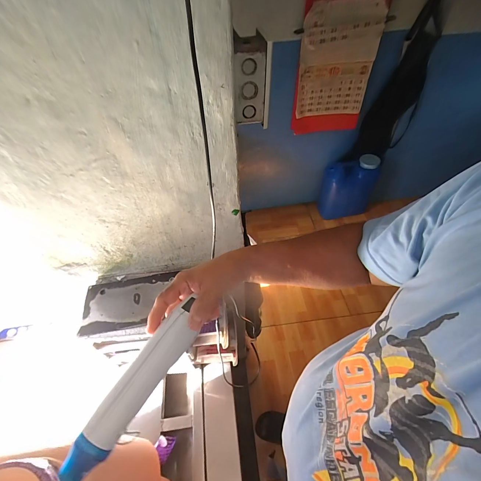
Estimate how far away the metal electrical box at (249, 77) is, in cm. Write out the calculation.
Edge pixels: (249, 36), (249, 124)
Actual size ≈ 12.7 cm
Apparent size = 124 − 36 = 88 px
Focal length ≈ 260 px
Distance = focal length × actual size / apparent size = 260 × 12.7 / 88 = 37.5 cm
